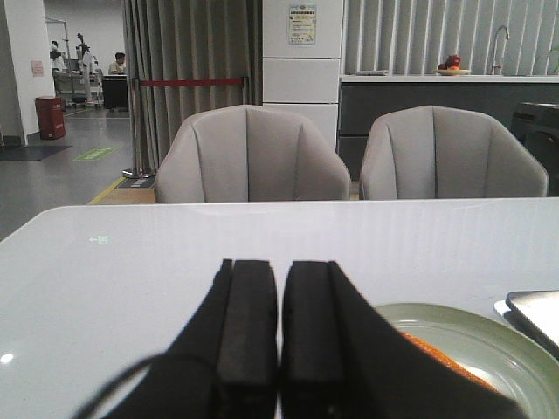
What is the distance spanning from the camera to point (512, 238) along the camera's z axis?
70.9cm

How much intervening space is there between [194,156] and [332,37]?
2274 mm

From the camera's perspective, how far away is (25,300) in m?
0.519

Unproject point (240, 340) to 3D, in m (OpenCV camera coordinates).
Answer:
(-0.008, 0.029, 0.082)

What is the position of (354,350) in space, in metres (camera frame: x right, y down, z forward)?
(0.013, 0.028, 0.074)

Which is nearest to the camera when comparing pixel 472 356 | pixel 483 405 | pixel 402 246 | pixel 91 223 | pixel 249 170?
pixel 483 405

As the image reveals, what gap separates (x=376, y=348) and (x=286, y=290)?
0.033 meters

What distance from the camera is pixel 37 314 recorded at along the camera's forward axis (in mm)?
491

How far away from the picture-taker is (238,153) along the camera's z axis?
1146 millimetres

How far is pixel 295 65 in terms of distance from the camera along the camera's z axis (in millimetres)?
3101

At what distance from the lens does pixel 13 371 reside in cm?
39.9

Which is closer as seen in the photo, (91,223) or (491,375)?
(491,375)

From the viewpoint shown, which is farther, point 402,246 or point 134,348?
point 402,246

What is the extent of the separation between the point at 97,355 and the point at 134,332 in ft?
0.146

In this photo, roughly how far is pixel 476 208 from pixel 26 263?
2.594ft

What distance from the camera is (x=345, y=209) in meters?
0.841

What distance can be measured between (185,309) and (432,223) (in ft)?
1.574

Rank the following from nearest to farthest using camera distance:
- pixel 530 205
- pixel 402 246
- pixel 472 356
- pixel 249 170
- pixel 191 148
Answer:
pixel 472 356 < pixel 402 246 < pixel 530 205 < pixel 191 148 < pixel 249 170

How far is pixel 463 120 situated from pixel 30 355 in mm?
1134

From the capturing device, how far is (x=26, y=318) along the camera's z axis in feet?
1.584

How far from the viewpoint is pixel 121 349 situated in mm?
431

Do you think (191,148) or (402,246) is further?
(191,148)

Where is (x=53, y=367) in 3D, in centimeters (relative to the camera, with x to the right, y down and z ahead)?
(-21.3, 16.6, 40.5)
